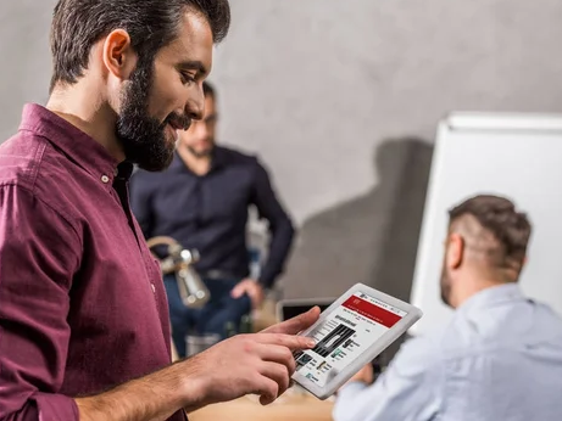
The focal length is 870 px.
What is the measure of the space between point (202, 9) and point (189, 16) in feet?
0.12

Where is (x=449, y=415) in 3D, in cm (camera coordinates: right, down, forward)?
(40, 49, 206)

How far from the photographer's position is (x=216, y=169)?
3351 mm

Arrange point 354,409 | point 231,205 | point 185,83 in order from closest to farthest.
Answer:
point 185,83 → point 354,409 → point 231,205

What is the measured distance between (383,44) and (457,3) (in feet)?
1.14

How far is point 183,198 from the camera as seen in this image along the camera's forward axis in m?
3.30

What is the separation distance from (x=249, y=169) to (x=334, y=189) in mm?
485

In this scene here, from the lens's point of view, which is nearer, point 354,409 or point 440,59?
point 354,409

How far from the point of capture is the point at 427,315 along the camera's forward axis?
325cm

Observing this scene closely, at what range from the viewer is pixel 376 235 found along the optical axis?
371 centimetres

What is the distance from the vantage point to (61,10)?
3.33ft

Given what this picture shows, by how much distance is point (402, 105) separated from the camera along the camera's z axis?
12.0 feet

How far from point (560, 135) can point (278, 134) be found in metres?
1.13

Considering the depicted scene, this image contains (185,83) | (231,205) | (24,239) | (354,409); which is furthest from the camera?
(231,205)

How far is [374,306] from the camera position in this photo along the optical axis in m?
1.20

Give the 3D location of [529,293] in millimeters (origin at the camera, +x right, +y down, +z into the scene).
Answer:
(925, 311, 3239)

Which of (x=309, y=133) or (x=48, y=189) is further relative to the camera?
(x=309, y=133)

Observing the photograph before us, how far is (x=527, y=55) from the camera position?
3617 mm

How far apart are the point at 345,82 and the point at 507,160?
771mm

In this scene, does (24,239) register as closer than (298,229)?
Yes

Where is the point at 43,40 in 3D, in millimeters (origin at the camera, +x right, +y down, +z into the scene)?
(-1015, -726, 3677)

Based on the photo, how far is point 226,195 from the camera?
3.34 meters

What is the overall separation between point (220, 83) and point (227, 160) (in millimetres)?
438
